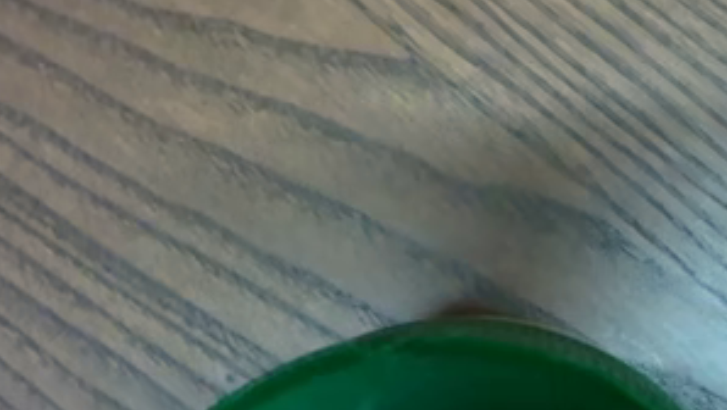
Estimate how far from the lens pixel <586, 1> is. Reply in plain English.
Measured from the camera, pixel <586, 1> is 15.4 cm away.

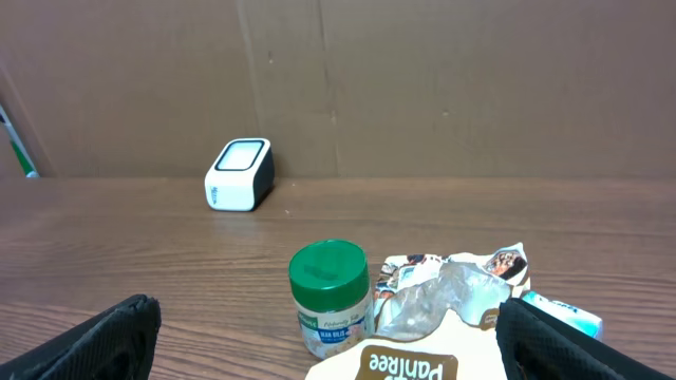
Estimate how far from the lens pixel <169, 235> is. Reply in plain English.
Measured from the camera, pixel <169, 235> is 52.3 cm away.

